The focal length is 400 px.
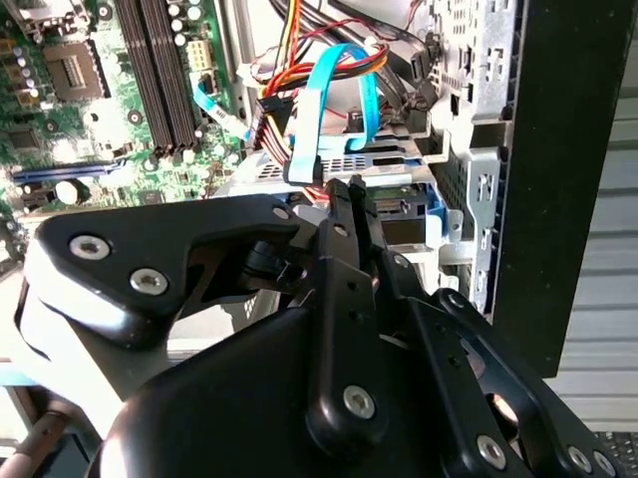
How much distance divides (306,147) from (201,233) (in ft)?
0.274

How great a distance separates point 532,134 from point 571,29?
35 mm

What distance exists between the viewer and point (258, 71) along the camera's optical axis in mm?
285

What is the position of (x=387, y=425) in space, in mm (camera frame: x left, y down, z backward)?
(-12, 31, -65)

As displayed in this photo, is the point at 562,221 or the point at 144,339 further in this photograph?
the point at 562,221

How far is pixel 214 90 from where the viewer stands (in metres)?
0.295

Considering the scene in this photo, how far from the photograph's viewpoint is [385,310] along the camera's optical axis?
0.111m

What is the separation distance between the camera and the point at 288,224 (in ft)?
0.372

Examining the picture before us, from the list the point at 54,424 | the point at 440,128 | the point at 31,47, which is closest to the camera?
the point at 440,128

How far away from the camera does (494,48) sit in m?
0.136

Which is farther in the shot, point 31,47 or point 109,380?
point 31,47

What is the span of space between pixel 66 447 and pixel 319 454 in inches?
83.32

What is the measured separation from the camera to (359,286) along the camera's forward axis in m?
0.097

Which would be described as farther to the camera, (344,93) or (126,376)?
(344,93)

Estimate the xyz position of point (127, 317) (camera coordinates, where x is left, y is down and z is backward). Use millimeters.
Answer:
(32, 13, -66)

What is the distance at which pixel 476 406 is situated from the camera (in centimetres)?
7.7

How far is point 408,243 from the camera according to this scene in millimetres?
191

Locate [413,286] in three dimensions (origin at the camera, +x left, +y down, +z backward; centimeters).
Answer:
(-2.9, 1.5, -12.1)

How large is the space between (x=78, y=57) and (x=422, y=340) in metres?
0.328

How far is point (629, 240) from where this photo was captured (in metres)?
0.346

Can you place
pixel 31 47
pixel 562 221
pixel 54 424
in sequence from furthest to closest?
1. pixel 54 424
2. pixel 31 47
3. pixel 562 221

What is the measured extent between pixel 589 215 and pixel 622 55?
0.059 meters

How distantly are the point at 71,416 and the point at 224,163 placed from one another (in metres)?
0.428
